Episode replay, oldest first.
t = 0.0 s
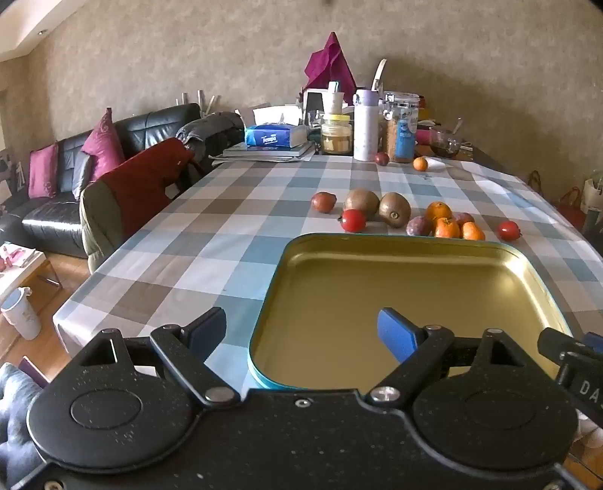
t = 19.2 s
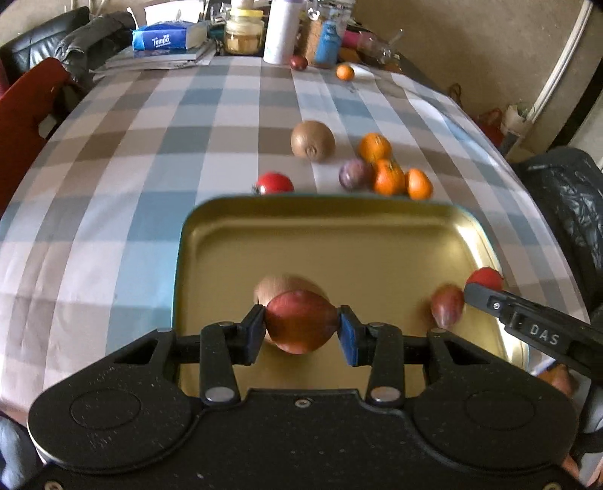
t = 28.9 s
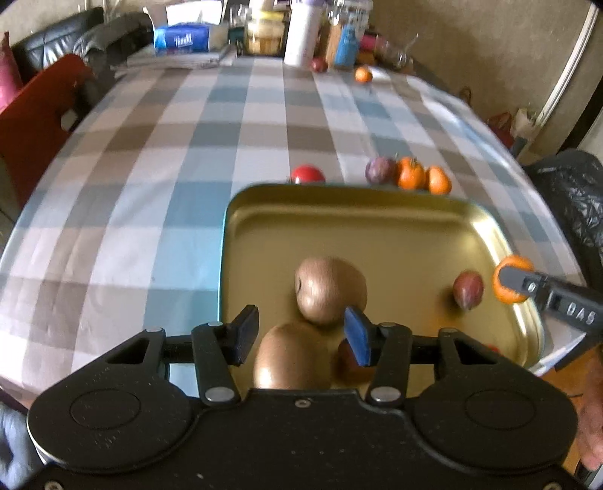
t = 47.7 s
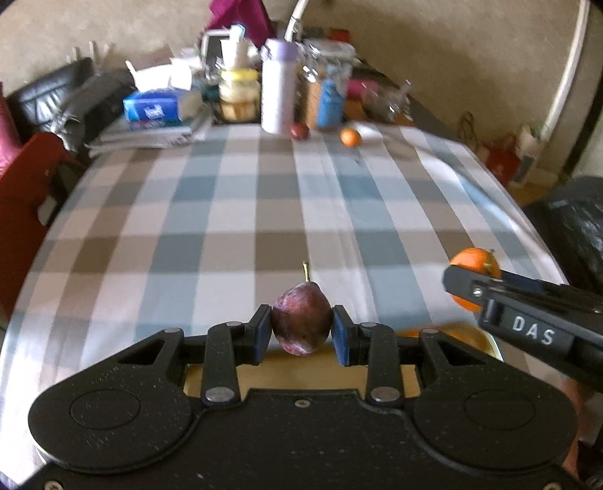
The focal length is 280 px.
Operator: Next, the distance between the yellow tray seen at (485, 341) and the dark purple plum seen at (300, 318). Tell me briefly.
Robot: About 23.2cm.
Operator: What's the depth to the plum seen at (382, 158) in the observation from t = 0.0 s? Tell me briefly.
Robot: It's 64.8cm away.
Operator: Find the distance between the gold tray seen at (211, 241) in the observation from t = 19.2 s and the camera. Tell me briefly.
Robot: About 23.4cm from the camera.
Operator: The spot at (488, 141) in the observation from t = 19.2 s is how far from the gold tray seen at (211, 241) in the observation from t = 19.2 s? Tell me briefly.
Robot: approx 62.5cm
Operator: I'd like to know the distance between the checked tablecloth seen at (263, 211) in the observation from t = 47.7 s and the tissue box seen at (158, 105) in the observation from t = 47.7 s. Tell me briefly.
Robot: I'd say 37.3cm.
